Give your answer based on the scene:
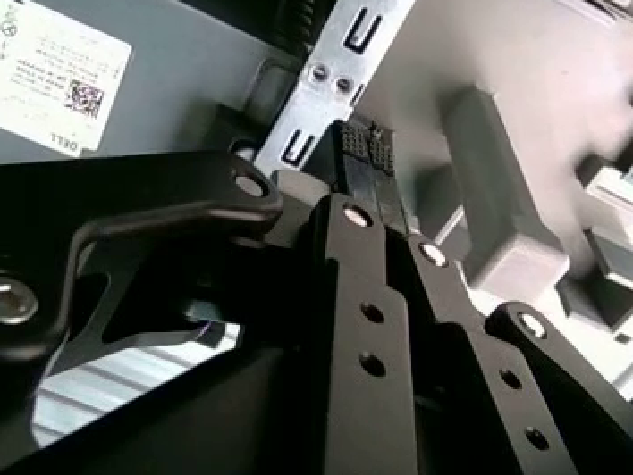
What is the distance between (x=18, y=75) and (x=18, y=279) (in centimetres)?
14.9

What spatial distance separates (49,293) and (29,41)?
0.480ft

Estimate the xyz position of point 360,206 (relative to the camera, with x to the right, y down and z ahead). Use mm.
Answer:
(9, -6, 138)

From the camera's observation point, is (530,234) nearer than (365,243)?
No

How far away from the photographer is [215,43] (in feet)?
0.644

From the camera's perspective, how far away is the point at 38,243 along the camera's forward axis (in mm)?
81

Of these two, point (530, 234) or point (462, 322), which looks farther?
point (530, 234)

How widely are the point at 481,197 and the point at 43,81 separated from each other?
0.563 feet

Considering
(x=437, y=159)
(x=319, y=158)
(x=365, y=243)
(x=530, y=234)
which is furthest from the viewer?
(x=437, y=159)

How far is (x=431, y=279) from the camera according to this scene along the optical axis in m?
0.126

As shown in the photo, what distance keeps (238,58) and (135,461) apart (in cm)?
15.0

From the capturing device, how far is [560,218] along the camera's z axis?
0.405 meters

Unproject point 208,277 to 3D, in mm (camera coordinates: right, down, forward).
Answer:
(-17, 6, 114)

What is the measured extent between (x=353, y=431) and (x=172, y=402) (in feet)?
0.064

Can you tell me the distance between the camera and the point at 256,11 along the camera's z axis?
21.2cm

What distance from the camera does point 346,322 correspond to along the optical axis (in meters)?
0.091

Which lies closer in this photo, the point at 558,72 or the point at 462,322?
the point at 462,322

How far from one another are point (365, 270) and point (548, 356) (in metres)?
0.032

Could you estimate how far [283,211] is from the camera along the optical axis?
0.134 metres

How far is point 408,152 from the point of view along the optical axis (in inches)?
15.14

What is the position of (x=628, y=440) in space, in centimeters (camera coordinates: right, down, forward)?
(4.5, 2.9, 10.2)

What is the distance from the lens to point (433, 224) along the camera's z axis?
37.9 centimetres

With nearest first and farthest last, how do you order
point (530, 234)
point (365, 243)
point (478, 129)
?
1. point (365, 243)
2. point (530, 234)
3. point (478, 129)
